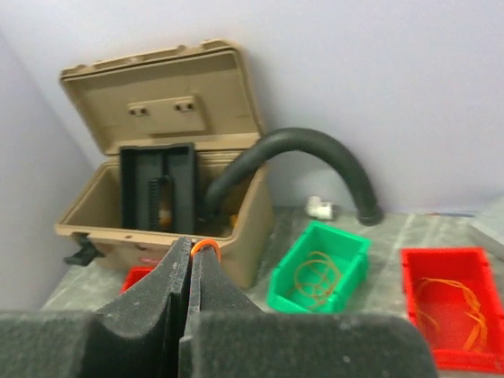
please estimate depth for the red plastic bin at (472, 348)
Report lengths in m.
0.578 m.
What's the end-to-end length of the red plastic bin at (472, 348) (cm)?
18.1 cm.
